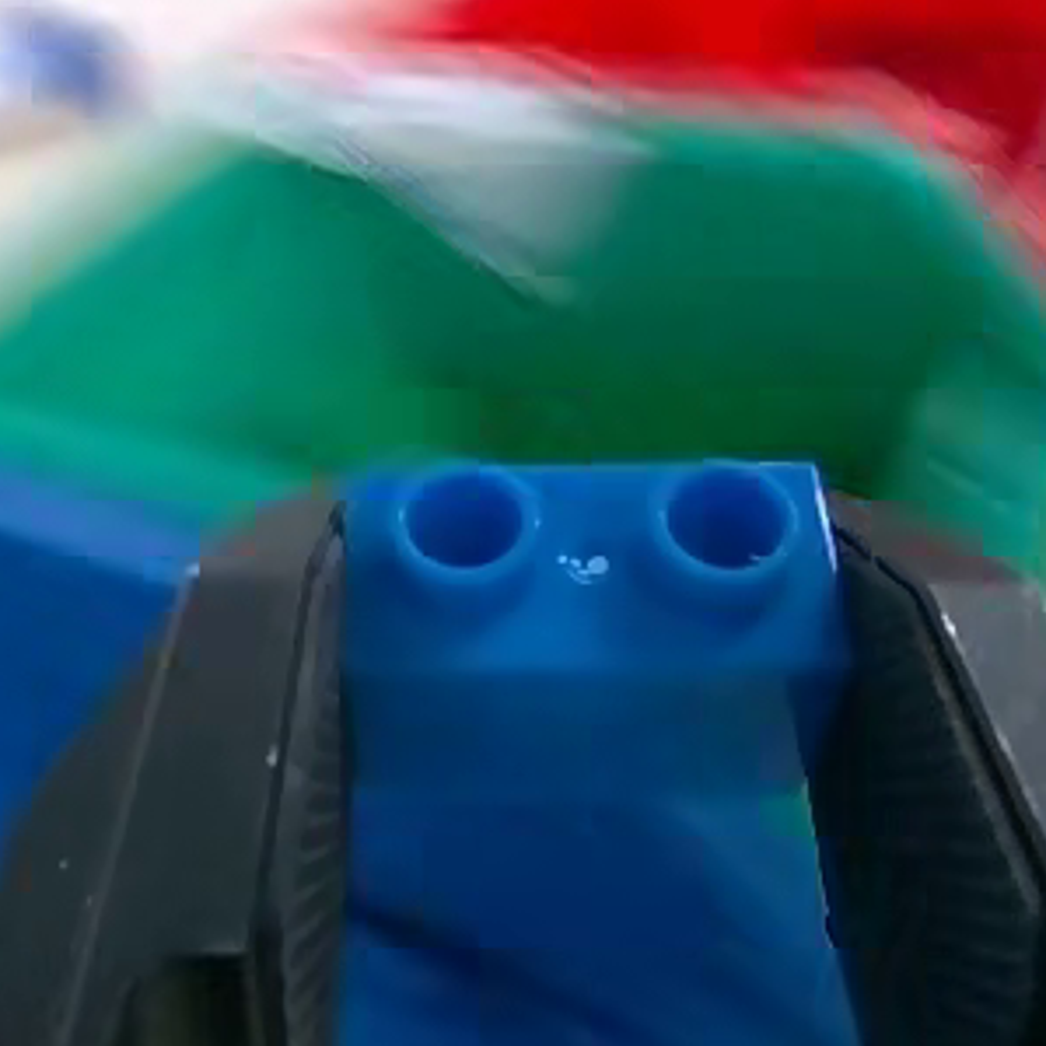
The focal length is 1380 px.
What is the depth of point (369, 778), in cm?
9.5
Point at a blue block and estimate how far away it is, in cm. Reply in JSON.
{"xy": [592, 634], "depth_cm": 8.6}
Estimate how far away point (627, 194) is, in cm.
23.7
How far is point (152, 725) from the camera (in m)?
0.069
